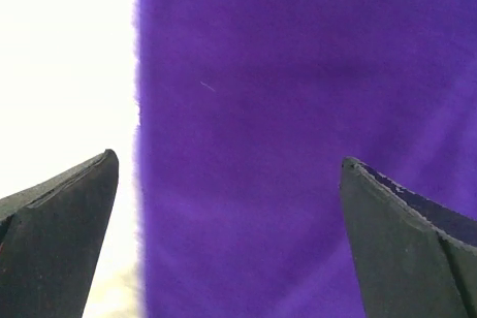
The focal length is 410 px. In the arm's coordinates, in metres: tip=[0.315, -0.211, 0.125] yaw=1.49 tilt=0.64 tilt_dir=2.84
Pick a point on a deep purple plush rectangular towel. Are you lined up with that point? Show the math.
Deep purple plush rectangular towel: pixel (387, 28)
Where the gripper would land, going straight down: (207, 100)
Offset right in the picture ≈ 0.111 m
Offset up in the picture ≈ 0.044 m
Picture right, in the arm's axes = (cos(yaw), sin(yaw)) = (cos(1.49), sin(1.49)) = (0.081, 0.997)
Picture up, in the arm's axes = (-sin(yaw), cos(yaw)) = (-0.997, 0.081)
Move = offset right × picture right + offset up × picture up = 0.111 × (0.081, 0.997) + 0.044 × (-0.997, 0.081) = (-0.035, 0.114) m
Target = tip + move = (0.315, -0.211) + (-0.035, 0.114) = (0.280, -0.097) m
Distance to move = √((-0.035)² + 0.114²) = 0.119 m
Lined up (within 0.02 m)? 0.119 ≥ 0.02, so no
